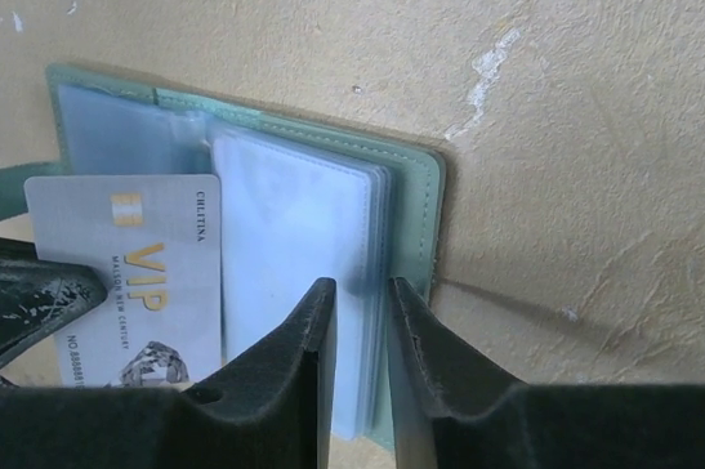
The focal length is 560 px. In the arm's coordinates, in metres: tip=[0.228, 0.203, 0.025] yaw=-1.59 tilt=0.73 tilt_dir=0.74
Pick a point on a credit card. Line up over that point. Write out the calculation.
Credit card: pixel (129, 227)
Spot straight below the gripper: (369, 281)
Error right in the picture ~ -0.076 m
Error up in the picture ~ 0.007 m
Picture right, in the arm's axes = (cos(yaw), sin(yaw)) = (cos(-1.59), sin(-1.59)) = (-0.019, -1.000)
Picture up, in the arm's axes = (-sin(yaw), cos(yaw)) = (1.000, -0.019)
Move = error right * picture right + error up * picture up = -0.076 * (-0.019, -1.000) + 0.007 * (1.000, -0.019) = (0.008, 0.076) m
Goal = tip + move = (0.228, 0.203) + (0.008, 0.076) = (0.236, 0.279) m
Distance to move = sqrt(0.008**2 + 0.076**2) = 0.076 m
Lined up before the move (within 0.02 m)? 0.076 >= 0.02, so no
